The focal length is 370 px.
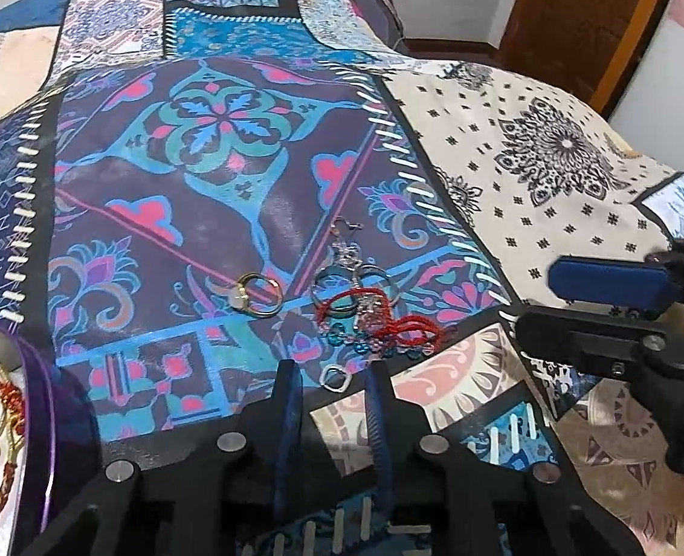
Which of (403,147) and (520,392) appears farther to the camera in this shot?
(403,147)

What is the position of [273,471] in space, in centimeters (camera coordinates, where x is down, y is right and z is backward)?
(4.1, -1.4, -7.0)

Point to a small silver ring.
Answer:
(335,377)

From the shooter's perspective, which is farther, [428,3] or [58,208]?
[428,3]

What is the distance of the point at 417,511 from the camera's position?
63 millimetres

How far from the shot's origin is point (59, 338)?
0.106 meters

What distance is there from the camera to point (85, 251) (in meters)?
0.127

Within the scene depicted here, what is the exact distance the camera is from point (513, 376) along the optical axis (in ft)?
0.428

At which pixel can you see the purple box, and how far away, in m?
(37, 423), 0.065 m

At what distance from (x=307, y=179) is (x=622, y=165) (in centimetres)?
24.4

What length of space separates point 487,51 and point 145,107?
2266 millimetres

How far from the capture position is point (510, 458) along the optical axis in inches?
4.34

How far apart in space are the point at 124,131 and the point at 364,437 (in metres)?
0.178

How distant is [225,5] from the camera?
0.443 m

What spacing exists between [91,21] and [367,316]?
1.923ft

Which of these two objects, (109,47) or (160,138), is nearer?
(160,138)

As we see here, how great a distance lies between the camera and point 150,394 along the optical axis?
10.6 centimetres

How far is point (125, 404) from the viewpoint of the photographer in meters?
0.101

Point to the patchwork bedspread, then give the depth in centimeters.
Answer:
(225, 132), 16.5 centimeters

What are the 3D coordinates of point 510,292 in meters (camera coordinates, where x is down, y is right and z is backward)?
(0.007, 0.081, -0.165)
